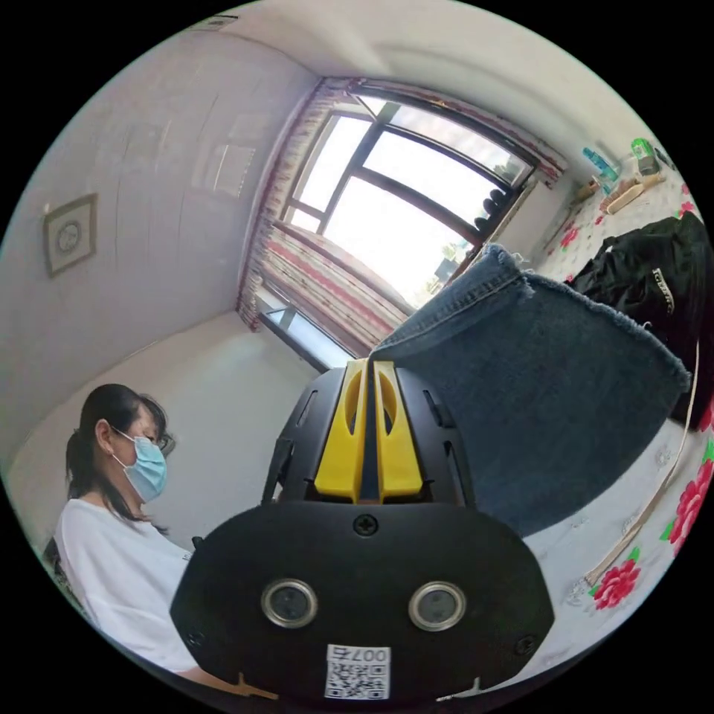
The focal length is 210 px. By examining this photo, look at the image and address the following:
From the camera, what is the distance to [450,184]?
1530mm

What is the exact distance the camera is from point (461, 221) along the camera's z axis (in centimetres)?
164.5

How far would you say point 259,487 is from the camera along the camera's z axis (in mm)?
1860

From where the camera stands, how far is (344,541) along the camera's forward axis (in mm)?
41
